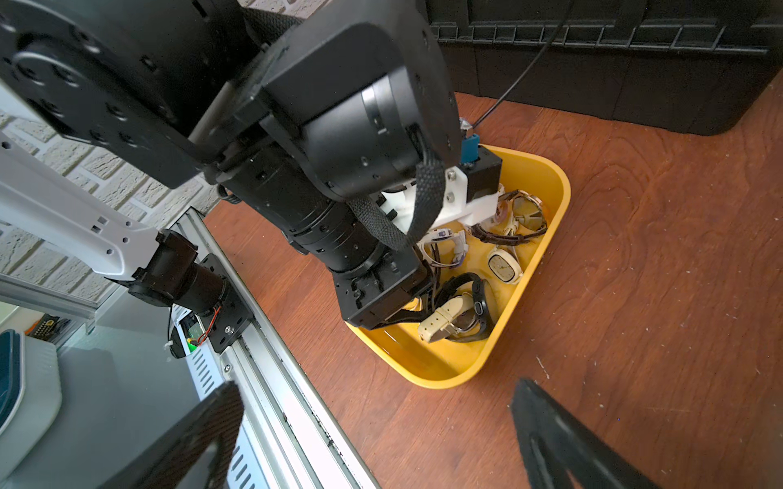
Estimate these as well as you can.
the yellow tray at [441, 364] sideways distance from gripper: 6.1 centimetres right
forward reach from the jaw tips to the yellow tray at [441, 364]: 13.8 centimetres
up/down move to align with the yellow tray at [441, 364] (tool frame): 14.3 centimetres down
